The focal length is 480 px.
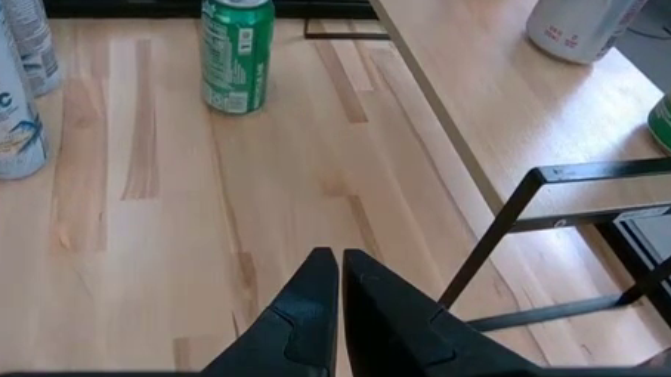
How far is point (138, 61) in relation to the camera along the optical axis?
51.5cm

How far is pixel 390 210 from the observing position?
446mm

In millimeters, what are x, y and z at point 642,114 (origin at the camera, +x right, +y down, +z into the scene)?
(218, -53, 355)

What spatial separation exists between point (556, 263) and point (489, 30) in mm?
213

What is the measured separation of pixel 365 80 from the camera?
1.877 ft

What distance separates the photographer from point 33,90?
44.1cm

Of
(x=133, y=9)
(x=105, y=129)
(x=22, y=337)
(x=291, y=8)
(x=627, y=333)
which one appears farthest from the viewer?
(x=291, y=8)

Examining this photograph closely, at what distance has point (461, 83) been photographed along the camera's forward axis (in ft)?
1.117

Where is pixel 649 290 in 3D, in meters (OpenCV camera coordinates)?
(0.273, 0.089, 0.434)

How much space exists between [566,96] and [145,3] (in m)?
0.473

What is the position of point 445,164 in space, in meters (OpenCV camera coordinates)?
(0.112, -0.024, 0.501)

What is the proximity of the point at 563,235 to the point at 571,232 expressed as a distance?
11 mm

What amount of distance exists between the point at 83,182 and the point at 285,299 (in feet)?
1.250

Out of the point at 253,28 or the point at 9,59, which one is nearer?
the point at 9,59

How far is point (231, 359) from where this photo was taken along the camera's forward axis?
0.060 meters

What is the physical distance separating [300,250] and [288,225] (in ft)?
0.086

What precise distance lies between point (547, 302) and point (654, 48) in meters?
2.928

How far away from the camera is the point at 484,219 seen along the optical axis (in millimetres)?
462

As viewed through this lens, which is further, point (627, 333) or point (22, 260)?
point (627, 333)

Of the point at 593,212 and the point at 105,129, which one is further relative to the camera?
the point at 105,129

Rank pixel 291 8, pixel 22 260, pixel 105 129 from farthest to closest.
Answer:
1. pixel 291 8
2. pixel 105 129
3. pixel 22 260

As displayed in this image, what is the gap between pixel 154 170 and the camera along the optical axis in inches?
16.55

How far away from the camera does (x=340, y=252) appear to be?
404mm
